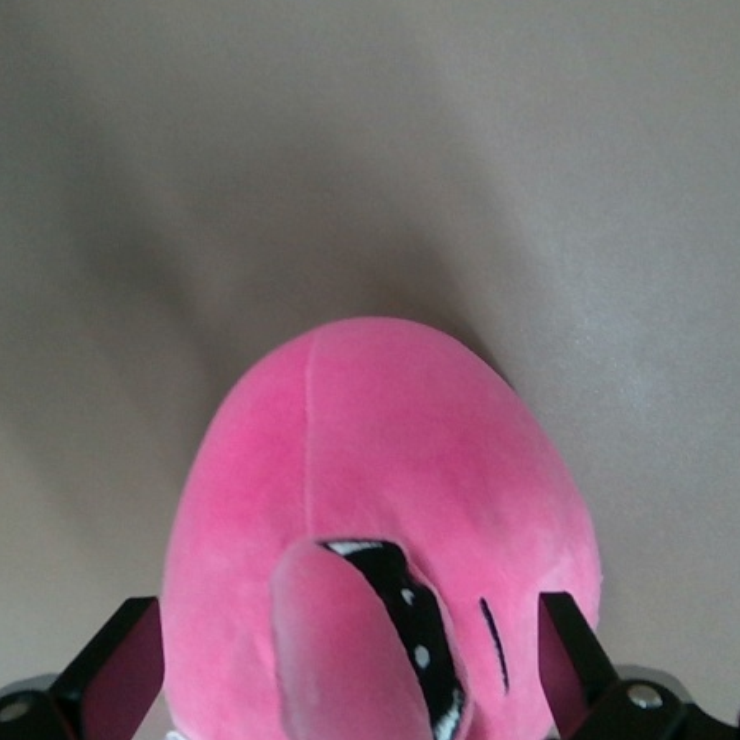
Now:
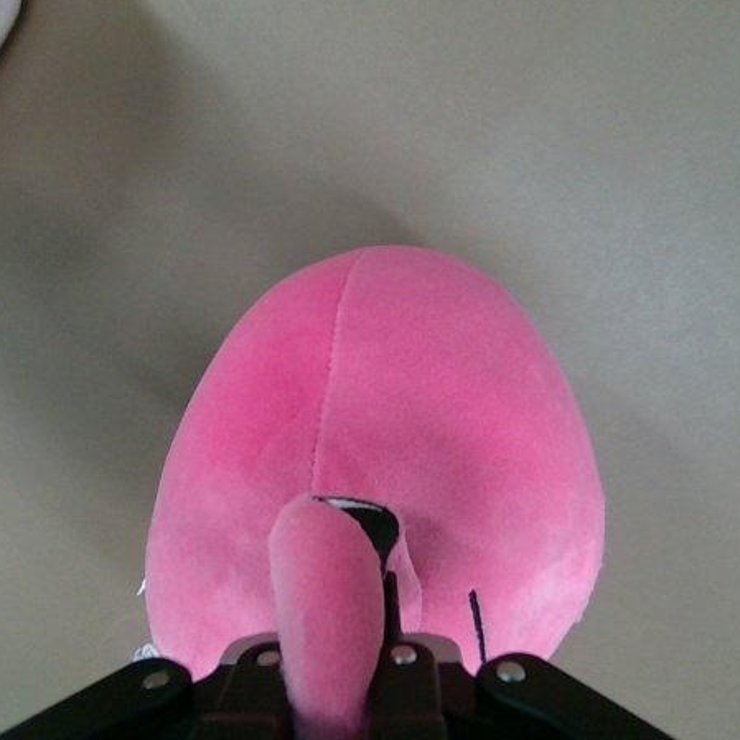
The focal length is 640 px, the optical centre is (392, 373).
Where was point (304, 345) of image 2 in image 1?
moved
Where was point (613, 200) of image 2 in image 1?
[689, 102]
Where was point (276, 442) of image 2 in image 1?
moved
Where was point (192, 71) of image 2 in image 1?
out of view
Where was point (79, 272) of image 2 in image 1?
out of view
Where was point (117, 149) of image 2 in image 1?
out of view
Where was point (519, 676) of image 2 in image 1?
on the gripper
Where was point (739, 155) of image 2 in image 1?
out of view
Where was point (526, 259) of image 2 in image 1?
[548, 138]
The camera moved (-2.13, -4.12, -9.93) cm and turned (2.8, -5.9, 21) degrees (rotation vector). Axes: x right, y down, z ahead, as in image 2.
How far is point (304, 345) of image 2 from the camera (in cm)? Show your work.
Same point in image 1: it moved, so can't triangulate
Depth by eye ≈ 18.9 cm
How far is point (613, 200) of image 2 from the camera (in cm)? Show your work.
Same point in image 1: (689, 102)
Lens distortion: small
Without the rotation = (689, 102) rotated by (-2.8, 5.9, -21) degrees = (647, 25)
Disparity in y = 25 − 200 = -175 px
Pixels from centre = 25 − 373 = -348 px
Depth = (focal length × move down − pixels from centre × move ahead) / disparity = (640 × (-4.12) − (-348) × (-9.93)) / (-175) = (-2636.8 − 3455.64) / (-175) = -6092.44 / (-175) = 34.8 cm
